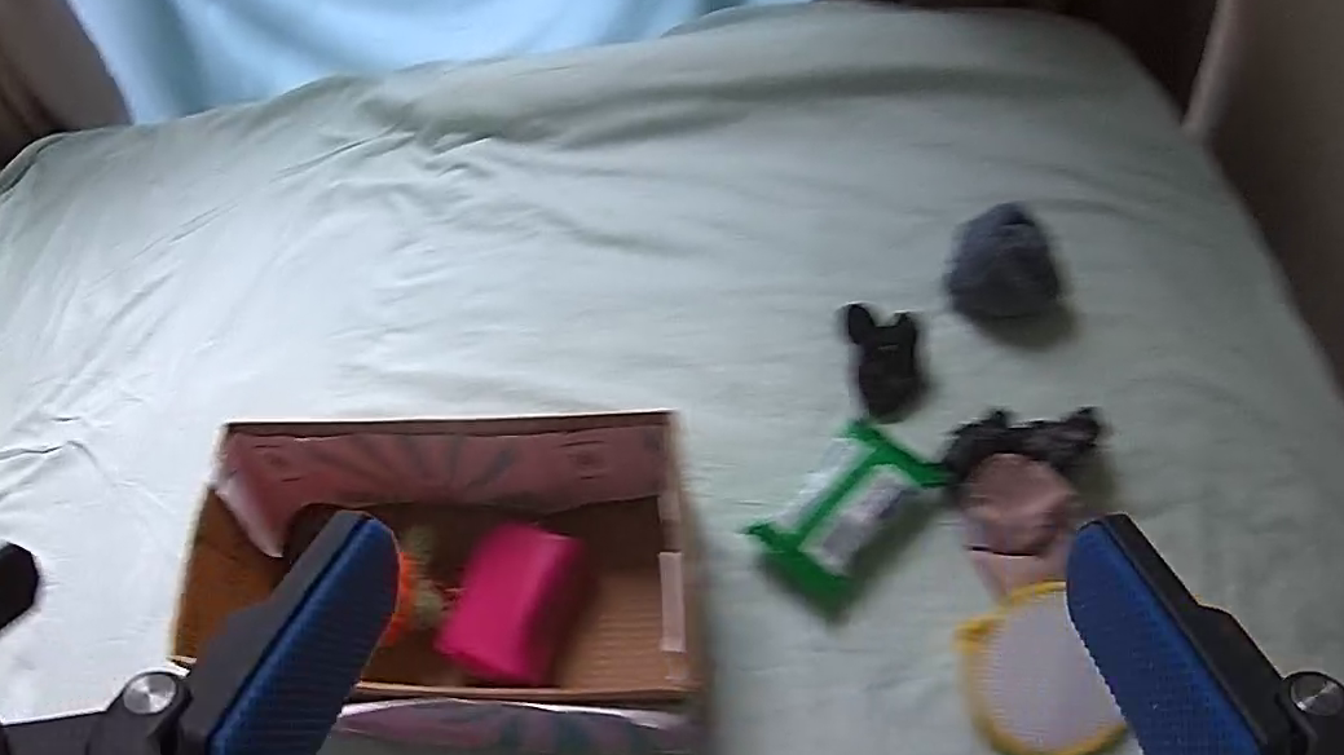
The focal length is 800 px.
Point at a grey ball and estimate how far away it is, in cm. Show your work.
Pixel: (1000, 274)
Opposite edges: (980, 215), (1015, 318)
Size in the image = √((1015 - 980)² + (318 - 215)²) = 109 px
True size ≈ 8.2 cm
Depth = focal length × true size / size in the image = 800 × 8.2 / 109 = 60.2 cm
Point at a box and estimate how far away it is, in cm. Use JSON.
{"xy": [598, 478], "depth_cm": 48.8}
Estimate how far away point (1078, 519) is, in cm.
47.8
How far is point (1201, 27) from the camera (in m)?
0.85
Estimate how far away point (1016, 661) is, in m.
0.42
